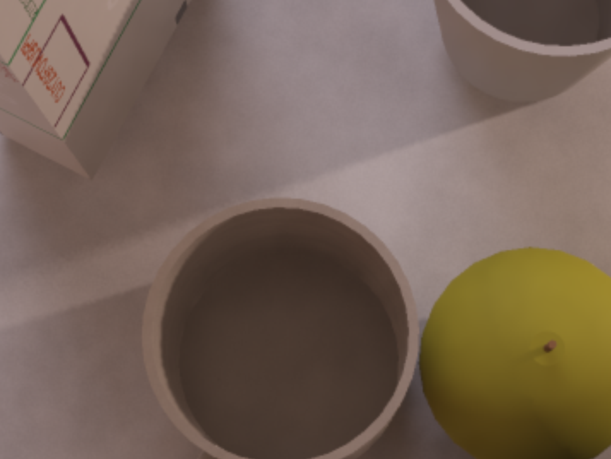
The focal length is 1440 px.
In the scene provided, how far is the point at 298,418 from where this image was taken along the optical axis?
0.494m

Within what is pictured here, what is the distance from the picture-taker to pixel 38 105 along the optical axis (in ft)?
1.389

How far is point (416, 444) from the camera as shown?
495 millimetres

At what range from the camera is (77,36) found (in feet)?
1.404

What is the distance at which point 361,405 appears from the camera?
0.494m

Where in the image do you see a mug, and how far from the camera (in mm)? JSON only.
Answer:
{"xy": [274, 350], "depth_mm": 499}

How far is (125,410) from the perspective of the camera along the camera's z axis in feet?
1.639

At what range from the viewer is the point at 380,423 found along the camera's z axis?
1.376ft
